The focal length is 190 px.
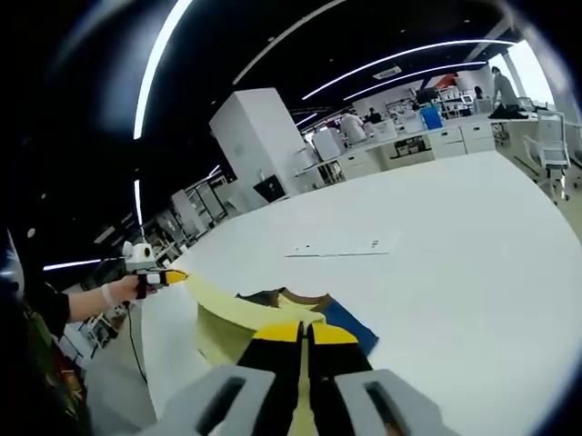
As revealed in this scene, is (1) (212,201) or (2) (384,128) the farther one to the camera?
(1) (212,201)

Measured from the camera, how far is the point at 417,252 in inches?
12.15

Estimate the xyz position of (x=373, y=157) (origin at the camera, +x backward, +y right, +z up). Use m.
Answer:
(-2.209, 0.914, 0.940)

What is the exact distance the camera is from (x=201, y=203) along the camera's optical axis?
18.769 feet

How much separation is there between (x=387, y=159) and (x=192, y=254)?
9.842 ft

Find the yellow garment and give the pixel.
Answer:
[236,313]

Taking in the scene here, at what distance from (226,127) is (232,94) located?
623 mm

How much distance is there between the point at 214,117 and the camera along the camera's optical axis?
2813 millimetres

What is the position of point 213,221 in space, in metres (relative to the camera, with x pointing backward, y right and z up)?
(-5.827, -2.909, 0.320)

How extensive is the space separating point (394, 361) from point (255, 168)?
125.24 inches

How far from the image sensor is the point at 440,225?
331 millimetres

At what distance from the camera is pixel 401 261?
0.32 m

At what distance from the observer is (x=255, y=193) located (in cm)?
327.5

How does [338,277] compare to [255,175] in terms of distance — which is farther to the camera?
[255,175]

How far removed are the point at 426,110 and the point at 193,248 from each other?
279.3 centimetres

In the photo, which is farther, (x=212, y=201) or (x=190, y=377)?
(x=212, y=201)

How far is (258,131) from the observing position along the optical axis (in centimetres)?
262.6

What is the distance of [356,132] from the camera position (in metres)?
3.57
